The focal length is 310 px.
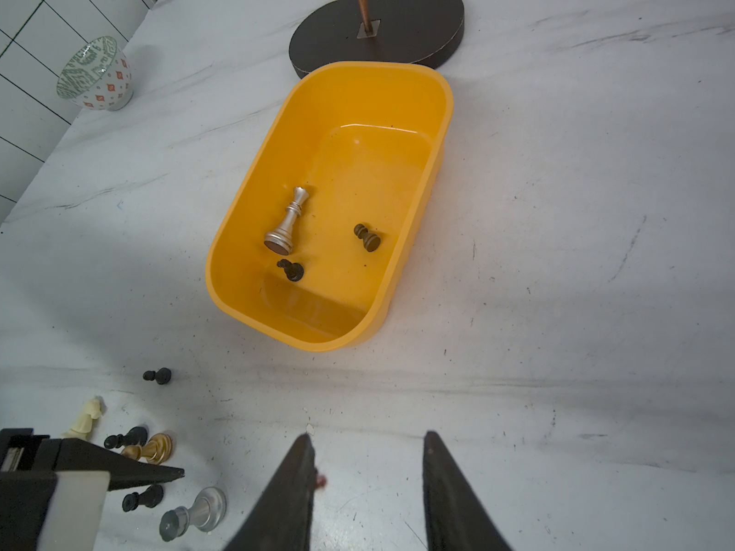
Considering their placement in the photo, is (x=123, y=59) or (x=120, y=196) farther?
(x=123, y=59)

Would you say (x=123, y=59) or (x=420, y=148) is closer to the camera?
(x=420, y=148)

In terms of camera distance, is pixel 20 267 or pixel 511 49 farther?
pixel 20 267

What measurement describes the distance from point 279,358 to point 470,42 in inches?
14.90

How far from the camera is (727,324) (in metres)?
0.21

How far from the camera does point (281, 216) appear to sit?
32.1 cm

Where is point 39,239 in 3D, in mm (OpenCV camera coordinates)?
(-489, -49, 455)

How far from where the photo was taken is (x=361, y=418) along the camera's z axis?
252mm

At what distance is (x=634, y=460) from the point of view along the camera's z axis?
0.20 meters

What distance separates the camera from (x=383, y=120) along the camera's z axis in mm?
327

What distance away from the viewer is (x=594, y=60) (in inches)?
11.76

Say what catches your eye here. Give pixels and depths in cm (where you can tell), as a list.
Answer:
- storage box (332, 340)
- marble table (604, 287): 23.5 cm
- patterned bowl (97, 74)

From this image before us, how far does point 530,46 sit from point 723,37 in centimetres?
15.2

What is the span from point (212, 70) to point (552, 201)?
50.3 centimetres

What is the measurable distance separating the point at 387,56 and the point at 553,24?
17.5 centimetres

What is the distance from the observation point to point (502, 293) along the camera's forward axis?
9.98 inches

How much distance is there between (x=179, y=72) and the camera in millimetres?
496

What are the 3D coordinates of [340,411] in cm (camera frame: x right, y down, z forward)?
(-2.3, 10.6, 25.8)
